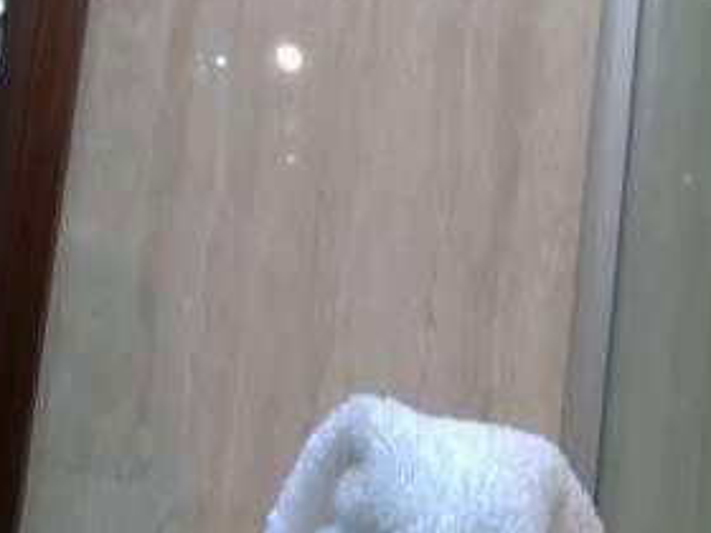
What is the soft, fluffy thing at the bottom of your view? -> It looks like a piece of fluffy fabric, possibly a towel or cloth.
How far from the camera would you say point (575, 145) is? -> about 83.6 cm
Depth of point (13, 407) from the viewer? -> about 75.6 cm
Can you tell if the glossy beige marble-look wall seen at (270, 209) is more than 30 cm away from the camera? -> yep
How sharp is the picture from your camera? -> Blurry and low-resolution
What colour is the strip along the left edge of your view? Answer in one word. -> Brown
